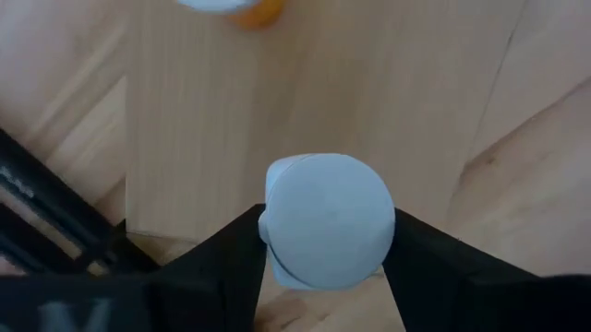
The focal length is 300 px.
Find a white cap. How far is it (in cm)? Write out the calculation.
Location: (327, 218)
Edge pixels: (259, 221), (394, 221)
Size in the image = 394 - 259 = 135 px
Real size ≈ 4.0 cm
Distance from the camera = focal length · real size / size in the image = 300 · 4.0 / 135 = 8.9 cm
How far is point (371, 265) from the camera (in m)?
0.09
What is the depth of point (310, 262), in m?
0.08
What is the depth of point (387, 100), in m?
0.16
